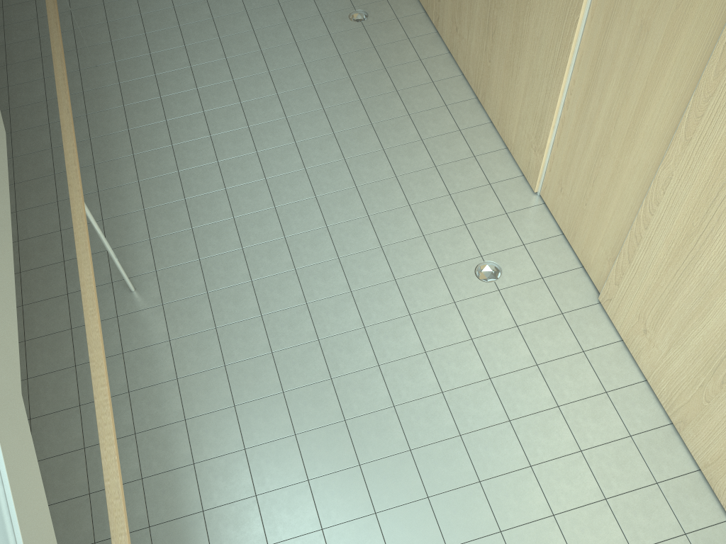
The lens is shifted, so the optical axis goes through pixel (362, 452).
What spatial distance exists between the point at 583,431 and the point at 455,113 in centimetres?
300

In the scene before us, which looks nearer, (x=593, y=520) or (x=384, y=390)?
(x=593, y=520)

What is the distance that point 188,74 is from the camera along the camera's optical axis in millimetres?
5336

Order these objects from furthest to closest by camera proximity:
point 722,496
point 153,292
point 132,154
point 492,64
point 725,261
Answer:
point 132,154 → point 492,64 → point 153,292 → point 722,496 → point 725,261

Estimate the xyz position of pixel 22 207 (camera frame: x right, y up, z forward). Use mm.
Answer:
(-2671, 1917, 4722)

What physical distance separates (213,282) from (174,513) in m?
1.73

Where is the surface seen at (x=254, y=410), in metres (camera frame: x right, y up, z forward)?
(-0.69, 0.27, 3.84)

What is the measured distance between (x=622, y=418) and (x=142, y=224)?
3714mm

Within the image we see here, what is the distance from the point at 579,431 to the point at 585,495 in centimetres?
42

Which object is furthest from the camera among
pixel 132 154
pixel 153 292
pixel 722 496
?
pixel 132 154

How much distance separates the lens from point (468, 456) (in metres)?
3.63

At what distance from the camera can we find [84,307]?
125 inches

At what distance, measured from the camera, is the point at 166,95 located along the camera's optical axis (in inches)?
206

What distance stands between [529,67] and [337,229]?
167 centimetres

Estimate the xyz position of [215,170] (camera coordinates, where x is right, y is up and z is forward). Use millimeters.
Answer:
(-1177, 2246, 4797)

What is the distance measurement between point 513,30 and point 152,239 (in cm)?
294

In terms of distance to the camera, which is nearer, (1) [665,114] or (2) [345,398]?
(1) [665,114]

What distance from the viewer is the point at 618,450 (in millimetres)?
3599

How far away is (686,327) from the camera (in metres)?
3.27

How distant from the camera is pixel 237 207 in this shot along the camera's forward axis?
4606mm

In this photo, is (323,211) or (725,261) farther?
(323,211)

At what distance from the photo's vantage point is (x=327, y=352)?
4.00 meters

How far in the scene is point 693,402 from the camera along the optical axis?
11.2 ft
